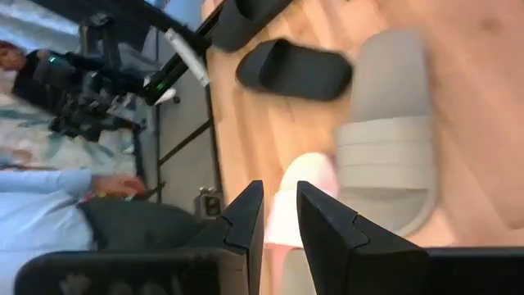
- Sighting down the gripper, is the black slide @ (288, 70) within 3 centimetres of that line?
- No
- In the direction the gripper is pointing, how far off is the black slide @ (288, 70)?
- 360 millimetres
